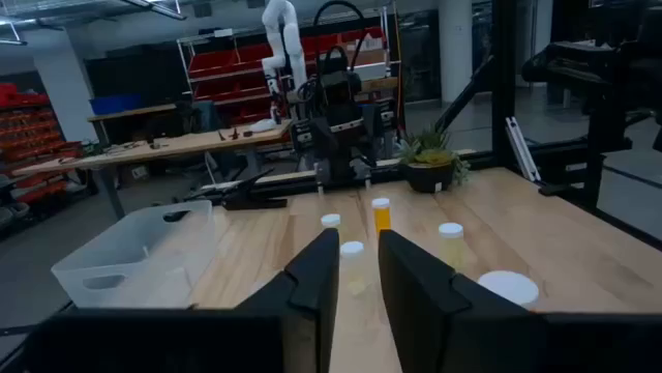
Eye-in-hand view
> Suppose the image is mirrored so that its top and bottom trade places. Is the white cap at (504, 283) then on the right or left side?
Right.
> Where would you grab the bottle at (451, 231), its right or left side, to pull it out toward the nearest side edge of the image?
Right.
